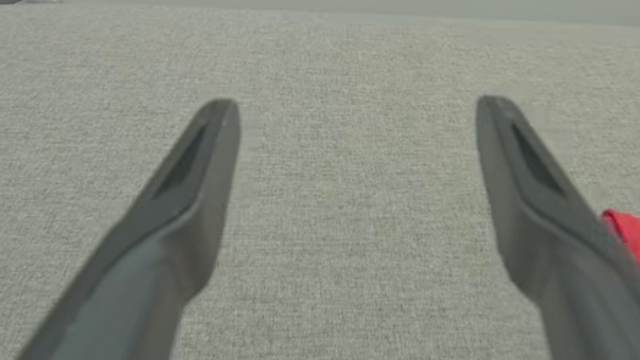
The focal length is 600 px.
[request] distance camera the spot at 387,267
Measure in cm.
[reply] Roughly 24.5cm from the viewpoint.
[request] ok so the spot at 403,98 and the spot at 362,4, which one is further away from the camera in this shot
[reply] The spot at 362,4, by depth.
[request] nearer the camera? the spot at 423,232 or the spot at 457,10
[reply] the spot at 423,232
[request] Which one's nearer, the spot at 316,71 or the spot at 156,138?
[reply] The spot at 156,138 is the nearer one.
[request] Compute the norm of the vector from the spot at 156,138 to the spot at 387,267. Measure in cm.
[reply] About 13.0cm apart.
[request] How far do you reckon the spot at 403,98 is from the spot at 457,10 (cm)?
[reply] About 31.8cm apart.
